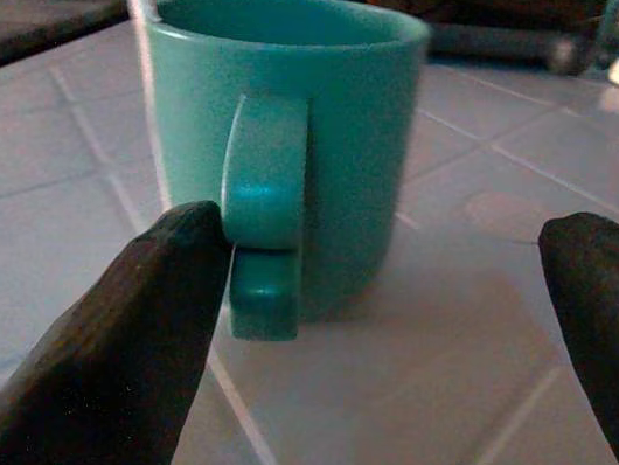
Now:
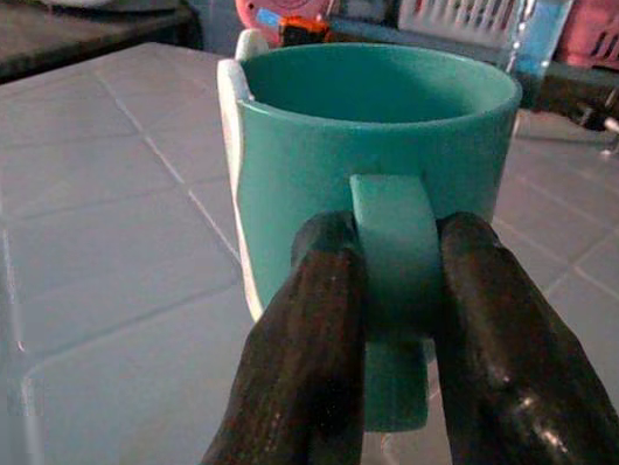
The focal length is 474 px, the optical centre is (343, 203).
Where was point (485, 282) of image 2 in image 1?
on the gripper
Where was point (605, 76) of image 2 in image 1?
out of view
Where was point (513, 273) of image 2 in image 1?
on the gripper
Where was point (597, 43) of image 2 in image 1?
out of view
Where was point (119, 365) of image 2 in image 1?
out of view
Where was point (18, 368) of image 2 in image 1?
out of view
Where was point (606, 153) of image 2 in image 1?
out of view
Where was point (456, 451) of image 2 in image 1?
on the gripper
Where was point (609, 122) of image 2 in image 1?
out of view
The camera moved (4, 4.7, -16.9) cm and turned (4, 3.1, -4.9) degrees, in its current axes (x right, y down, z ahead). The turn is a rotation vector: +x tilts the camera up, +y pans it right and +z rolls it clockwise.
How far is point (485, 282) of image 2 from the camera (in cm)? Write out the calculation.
Same point in image 1: it moves with the camera, so can't triangulate
Depth by eye ~ 6.8 cm
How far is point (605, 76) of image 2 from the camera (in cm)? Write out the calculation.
Same point in image 1: out of view, so can't triangulate
Depth by eye ~ 69.4 cm
